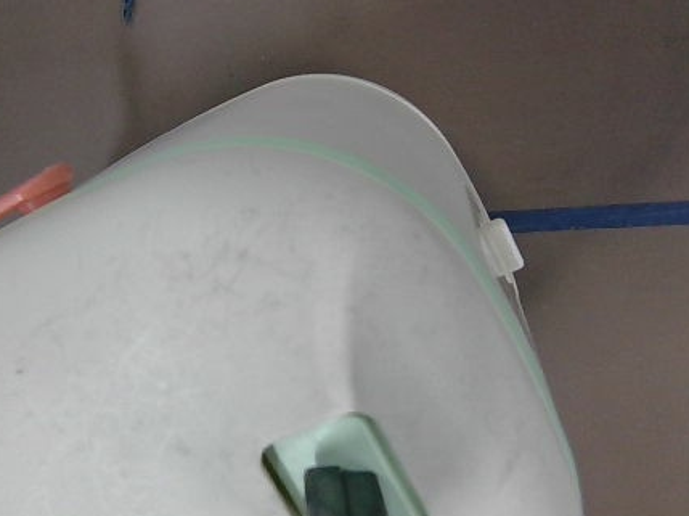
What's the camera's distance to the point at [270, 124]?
7.3 in
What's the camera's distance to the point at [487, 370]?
6.0 in
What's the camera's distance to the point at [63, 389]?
6.0 in
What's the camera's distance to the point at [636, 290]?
12.8 in
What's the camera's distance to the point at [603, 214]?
12.3 in
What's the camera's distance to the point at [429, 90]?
11.9 in
